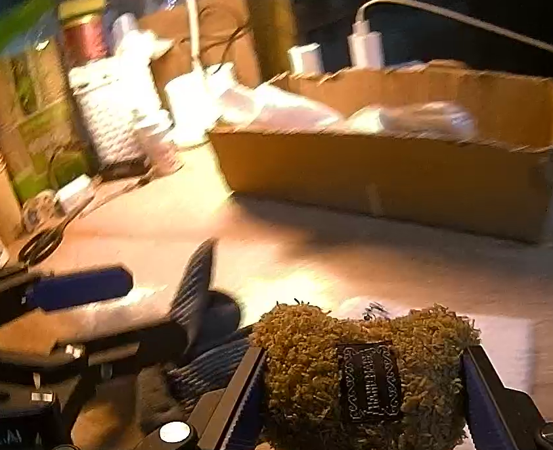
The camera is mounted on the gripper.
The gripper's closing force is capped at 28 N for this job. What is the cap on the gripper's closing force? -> The closing force is capped at 28 N.
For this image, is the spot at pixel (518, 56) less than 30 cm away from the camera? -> no
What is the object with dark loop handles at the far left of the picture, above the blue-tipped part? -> It looks like a pair of scissors.
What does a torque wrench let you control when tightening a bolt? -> It lets you control how much turning force is applied to the bolt.
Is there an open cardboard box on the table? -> Yes, an open cardboard box is on the table.
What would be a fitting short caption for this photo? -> Gripper holding a fuzzy brown object
